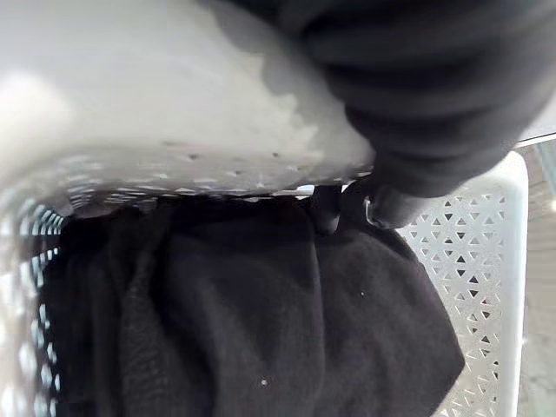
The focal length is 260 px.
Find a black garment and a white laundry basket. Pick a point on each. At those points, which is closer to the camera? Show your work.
Black garment: pixel (201, 306), depth ≈ 9.1 cm
White laundry basket: pixel (134, 102), depth ≈ 5.3 cm
Compare the depths: 5.3 < 9.1
Answer: white laundry basket
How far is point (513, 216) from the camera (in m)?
0.162
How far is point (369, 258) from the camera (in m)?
0.133
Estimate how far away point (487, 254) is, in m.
0.176
